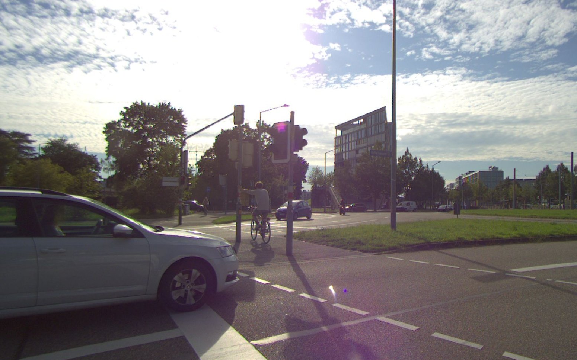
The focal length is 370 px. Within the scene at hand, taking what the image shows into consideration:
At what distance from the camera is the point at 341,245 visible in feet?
34.3

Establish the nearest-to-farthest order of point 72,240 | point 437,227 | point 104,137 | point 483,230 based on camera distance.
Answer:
point 72,240 → point 483,230 → point 437,227 → point 104,137

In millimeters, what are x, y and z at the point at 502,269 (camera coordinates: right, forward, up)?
(4239, 6933, -1705)

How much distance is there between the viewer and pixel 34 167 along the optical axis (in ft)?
223

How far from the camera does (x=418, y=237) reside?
1059 cm

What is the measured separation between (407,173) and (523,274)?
69364 mm

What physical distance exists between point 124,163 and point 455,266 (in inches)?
3105

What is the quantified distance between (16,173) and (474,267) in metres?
81.7

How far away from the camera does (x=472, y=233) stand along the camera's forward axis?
37.5 feet

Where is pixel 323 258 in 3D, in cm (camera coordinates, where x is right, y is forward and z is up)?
(81, 823, -172)

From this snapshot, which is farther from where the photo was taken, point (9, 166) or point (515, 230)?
point (9, 166)

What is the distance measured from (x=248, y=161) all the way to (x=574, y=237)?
460 inches

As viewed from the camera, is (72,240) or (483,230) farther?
(483,230)

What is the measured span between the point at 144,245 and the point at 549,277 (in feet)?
22.0

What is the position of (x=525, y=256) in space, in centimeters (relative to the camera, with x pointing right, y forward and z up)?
(567, 835, -174)

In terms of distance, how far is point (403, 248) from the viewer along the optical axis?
31.7 feet

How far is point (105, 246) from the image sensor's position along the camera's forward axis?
166 inches

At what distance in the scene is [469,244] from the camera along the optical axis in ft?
34.4

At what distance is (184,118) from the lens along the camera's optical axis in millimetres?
75390

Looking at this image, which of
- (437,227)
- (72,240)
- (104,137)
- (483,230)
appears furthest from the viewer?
(104,137)

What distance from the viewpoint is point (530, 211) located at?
28.5m

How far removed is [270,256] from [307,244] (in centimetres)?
230

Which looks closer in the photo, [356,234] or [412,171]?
[356,234]
